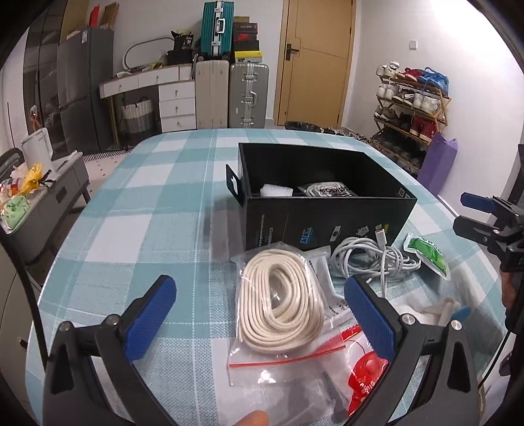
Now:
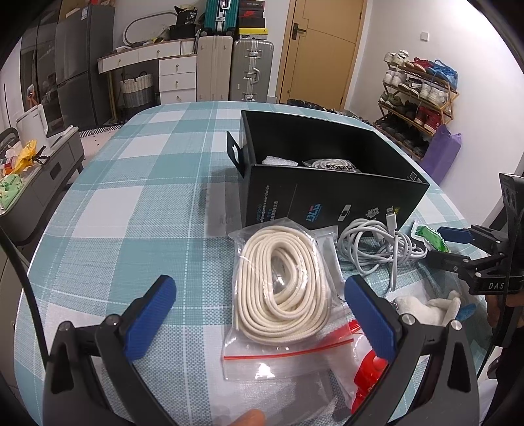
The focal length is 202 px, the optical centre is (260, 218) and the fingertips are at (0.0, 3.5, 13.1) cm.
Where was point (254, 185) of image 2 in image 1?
[251, 215]
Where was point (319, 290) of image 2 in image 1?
[312, 304]
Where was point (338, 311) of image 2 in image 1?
[330, 322]
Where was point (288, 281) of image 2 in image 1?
[284, 297]
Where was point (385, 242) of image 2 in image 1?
[378, 257]
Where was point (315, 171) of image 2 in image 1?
[305, 199]
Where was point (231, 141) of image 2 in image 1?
[230, 173]
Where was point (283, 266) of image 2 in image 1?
[279, 284]
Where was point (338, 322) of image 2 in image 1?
[331, 332]
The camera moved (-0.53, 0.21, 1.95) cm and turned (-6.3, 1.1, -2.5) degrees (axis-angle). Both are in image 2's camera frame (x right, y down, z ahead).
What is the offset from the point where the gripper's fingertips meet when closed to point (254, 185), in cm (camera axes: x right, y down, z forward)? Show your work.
Same point in image 1: (251, 215)
Lens distortion: small
Corrected for the turn = (251, 215) rotated by (6.3, -1.1, 2.5) degrees = (248, 192)
Parallax in y = 192 - 185 = 7 px, too small to triangulate
Depth by eye ≈ 12.7 cm
Right of the camera = (x - centre x) × depth / focal length = (254 - 260) × 12.7 / 202 = -0.4 cm
Down from the camera = (y - centre y) × depth / focal length = (185 - 218) × 12.7 / 202 = -2.1 cm
From the fingertips = (right, down, depth) - fingertips = (-0.4, -2.1, 12.7) - (0.0, 3.5, 13.1) = (-0.4, -5.6, -0.4) cm
Between the fingers? no
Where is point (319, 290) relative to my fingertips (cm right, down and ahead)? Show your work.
Same point in image 1: (312, 304)
Lens distortion: small
Corrected for the turn = (312, 304) rotated by (6.3, -1.1, 2.5) degrees = (303, 280)
Parallax in x = 303 - 319 = -16 px
Pixels from centre = 303 - 260 = 43 px
Depth = (focal length × move right - pixels from centre × move ahead) / parallax = (202 × (-0.53) - 43 × 1.95) / (-16) = (-107.06 - 83.85) / (-16) = -190.91 / (-16) = 11.9 cm
Right of the camera ≈ 3.7 cm
Down from the camera ≈ 4.6 cm
From the fingertips = (right, down, depth) - fingertips = (3.7, 4.6, 11.9) - (0.0, 3.5, 13.1) = (3.7, 1.1, -1.2) cm
Between the fingers? maybe
